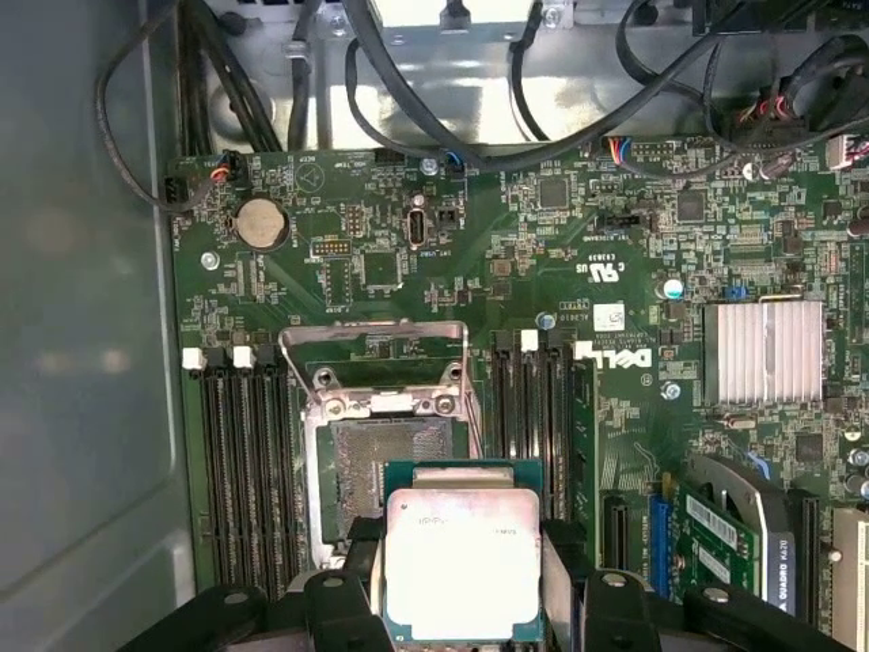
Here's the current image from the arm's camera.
**Would you say the finned heatsink seen at (765, 347) is wider than 10 cm?
1) No
2) Yes**
1

**need distance the circuit board seen at (557, 258) to the finned heatsink seen at (765, 347)
1) 4.7 cm
2) 9.5 cm**
2

